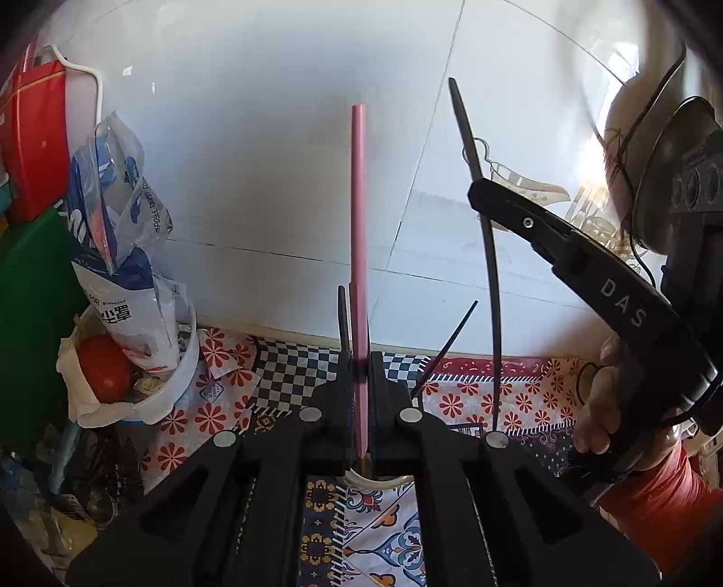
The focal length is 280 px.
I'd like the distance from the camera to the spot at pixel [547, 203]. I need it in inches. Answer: 8.8 in from the camera.
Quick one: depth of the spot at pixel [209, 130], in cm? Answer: Somewhere near 18.6 cm.
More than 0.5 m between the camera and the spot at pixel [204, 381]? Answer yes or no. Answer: No.
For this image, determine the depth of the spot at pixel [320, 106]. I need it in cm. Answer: About 18.0 cm.
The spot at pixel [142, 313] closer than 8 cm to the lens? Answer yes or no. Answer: No.
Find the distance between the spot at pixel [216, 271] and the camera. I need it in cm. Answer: 29.5 cm.
